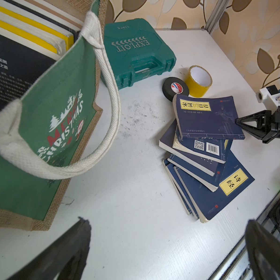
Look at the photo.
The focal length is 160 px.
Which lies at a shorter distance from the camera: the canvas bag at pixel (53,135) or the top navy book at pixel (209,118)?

The canvas bag.

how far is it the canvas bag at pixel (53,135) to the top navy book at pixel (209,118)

352mm.

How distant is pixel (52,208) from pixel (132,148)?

180mm.

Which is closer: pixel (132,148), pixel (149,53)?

Pixel (132,148).

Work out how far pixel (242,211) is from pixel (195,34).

706mm.

